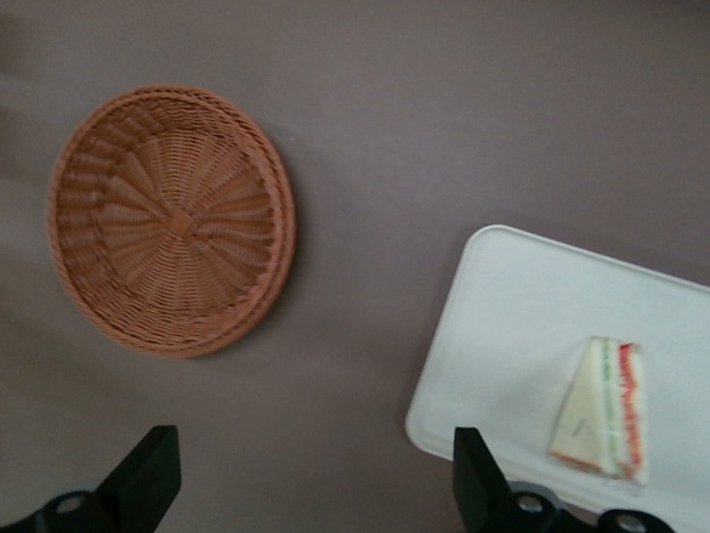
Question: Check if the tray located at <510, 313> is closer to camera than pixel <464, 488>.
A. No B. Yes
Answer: A

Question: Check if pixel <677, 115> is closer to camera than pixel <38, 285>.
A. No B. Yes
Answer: B

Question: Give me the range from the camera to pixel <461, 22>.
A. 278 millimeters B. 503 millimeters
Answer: B

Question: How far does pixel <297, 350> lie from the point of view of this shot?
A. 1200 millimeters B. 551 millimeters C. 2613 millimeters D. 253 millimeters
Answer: B

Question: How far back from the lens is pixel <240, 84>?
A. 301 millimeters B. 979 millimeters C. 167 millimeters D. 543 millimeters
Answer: D

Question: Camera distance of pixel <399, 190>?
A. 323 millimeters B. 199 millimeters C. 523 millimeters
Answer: C

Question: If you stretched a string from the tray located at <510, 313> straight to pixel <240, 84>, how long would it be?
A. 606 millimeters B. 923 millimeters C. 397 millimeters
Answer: C

